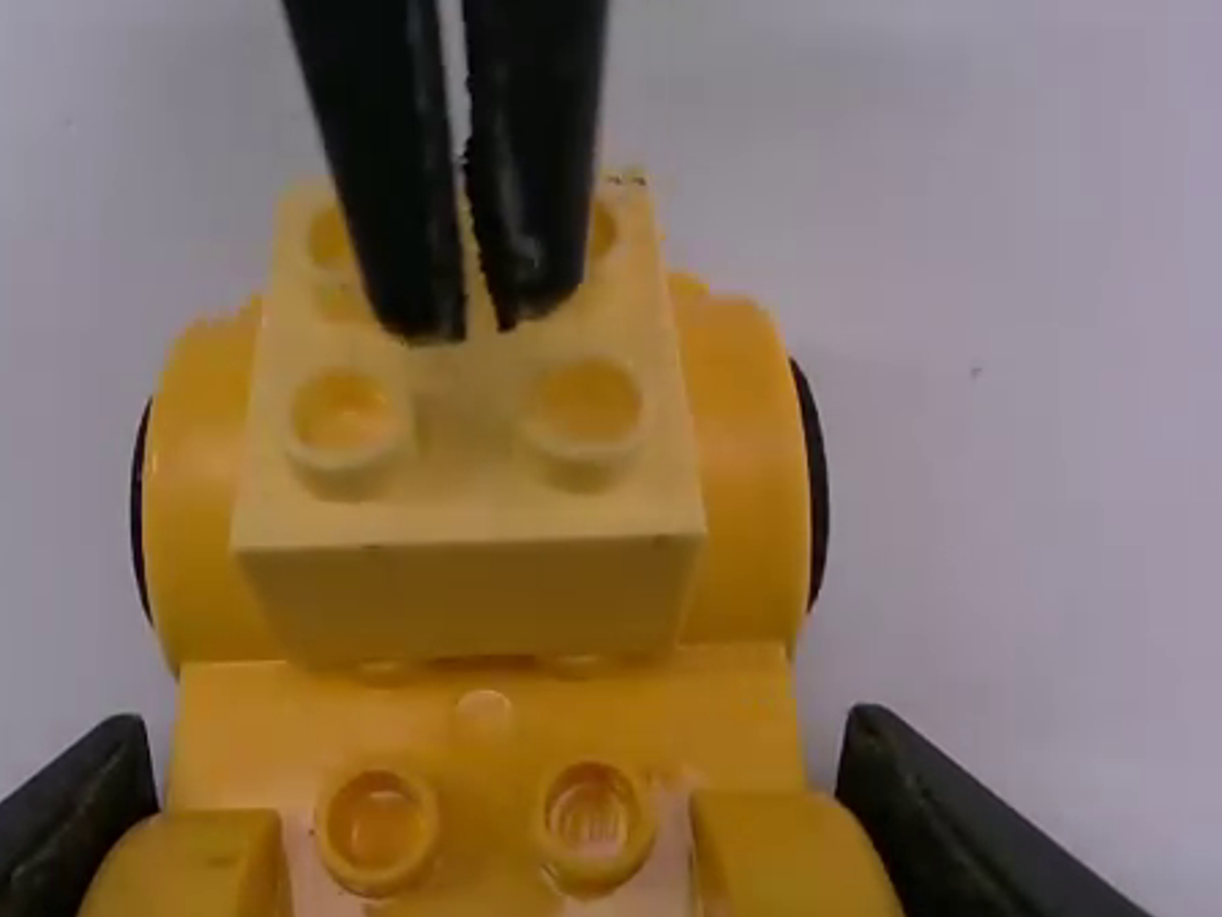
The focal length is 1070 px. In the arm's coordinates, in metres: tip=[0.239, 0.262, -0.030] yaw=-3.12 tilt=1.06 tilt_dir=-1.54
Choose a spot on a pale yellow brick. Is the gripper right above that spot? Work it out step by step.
Pale yellow brick: at (470, 596)
Spot straight below the gripper: (502, 776)
Error right in the image ≈ -0.002 m
Error up in the image ≈ 0.006 m
Image right, in the arm's axes = (cos(yaw), sin(yaw)) = (cos(-3.12), sin(-3.12)) = (-1.000, -0.022)
Image up, in the arm's axes = (-sin(yaw), cos(yaw)) = (0.022, -1.000)
Move = error right × image right + error up × image up = -0.002 × (-1.000, -0.022) + 0.006 × (0.022, -1.000) = (0.002, -0.006) m
Target = tip + move = (0.239, 0.262) + (0.002, -0.006) = (0.241, 0.256) m
Distance to move = √(0.002² + (-0.006)²) = 0.006 m
Lined up (within 0.02 m)? 0.006 < 0.02, so yes
